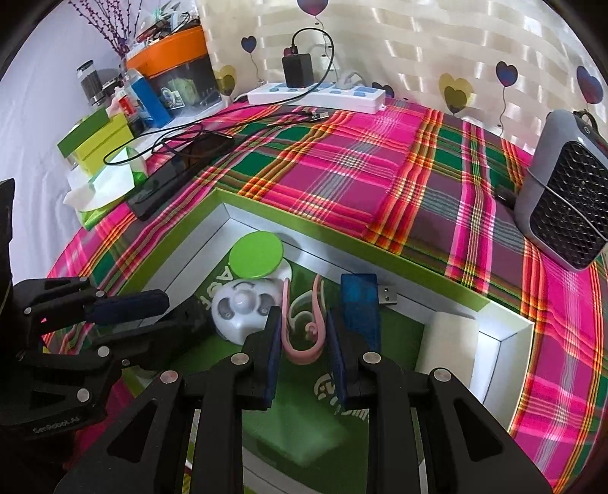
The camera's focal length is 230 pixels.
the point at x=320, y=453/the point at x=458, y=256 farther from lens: the point at x=458, y=256
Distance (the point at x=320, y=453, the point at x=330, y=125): 0.336 m
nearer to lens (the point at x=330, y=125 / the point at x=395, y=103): the point at x=330, y=125
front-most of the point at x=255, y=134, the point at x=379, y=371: the point at x=379, y=371
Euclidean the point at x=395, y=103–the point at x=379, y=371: 0.416 m
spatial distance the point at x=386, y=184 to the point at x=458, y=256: 0.093 m
